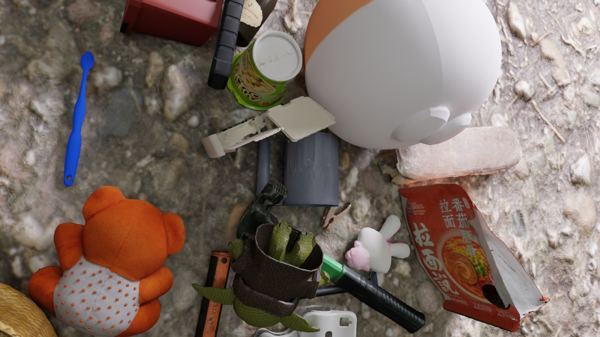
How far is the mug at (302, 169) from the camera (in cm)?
63.8
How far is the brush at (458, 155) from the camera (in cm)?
74.1
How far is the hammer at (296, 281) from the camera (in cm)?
61.9
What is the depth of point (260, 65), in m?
0.566
